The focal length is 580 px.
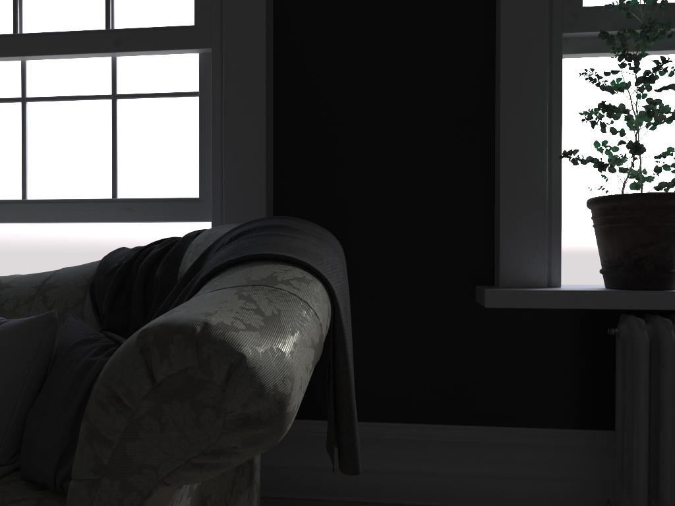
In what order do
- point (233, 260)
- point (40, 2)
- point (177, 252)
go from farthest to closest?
point (40, 2) > point (177, 252) > point (233, 260)

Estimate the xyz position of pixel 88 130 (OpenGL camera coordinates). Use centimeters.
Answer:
(-111, 59, -259)

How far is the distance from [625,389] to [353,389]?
4.52 ft

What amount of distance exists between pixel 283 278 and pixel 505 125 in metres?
1.52

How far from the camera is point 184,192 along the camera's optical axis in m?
2.54

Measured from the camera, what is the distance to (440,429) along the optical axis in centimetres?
245

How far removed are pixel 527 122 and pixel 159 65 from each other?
157 cm

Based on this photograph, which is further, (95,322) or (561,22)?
(561,22)

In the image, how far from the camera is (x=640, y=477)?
1.99 meters

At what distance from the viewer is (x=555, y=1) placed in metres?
2.27

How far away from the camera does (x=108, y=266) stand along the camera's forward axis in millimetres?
1938

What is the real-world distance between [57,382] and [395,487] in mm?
1465

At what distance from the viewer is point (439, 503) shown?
7.92 feet

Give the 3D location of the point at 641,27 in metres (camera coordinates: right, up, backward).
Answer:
(1.04, 0.81, -2.00)

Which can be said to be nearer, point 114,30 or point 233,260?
point 233,260

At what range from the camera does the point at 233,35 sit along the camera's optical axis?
239 cm

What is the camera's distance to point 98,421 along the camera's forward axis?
859 millimetres

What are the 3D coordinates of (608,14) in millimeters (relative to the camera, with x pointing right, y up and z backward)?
(1041, 964, -2248)

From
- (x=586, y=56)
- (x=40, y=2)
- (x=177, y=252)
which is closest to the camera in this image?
(x=177, y=252)

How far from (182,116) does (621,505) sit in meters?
2.31

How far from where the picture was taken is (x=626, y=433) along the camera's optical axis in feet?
6.89

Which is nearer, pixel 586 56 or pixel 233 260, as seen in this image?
pixel 233 260

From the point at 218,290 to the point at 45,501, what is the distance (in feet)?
2.57
